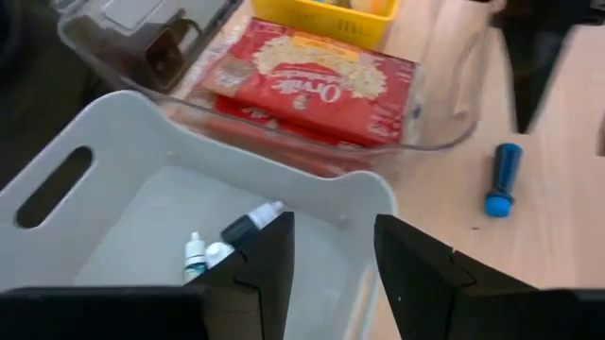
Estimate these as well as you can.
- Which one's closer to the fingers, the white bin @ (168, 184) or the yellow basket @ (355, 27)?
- The white bin is the closer one.
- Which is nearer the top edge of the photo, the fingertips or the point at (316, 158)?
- The point at (316, 158) is nearer the top of the photo than the fingertips.
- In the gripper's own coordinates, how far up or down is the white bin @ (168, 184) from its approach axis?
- It's 41 mm down in the gripper's frame.
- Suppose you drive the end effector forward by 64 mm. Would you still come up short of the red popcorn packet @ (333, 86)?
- yep
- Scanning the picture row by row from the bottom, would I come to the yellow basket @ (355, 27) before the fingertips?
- Nope.
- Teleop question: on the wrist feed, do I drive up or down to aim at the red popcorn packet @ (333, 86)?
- Up, as the camera sees it.
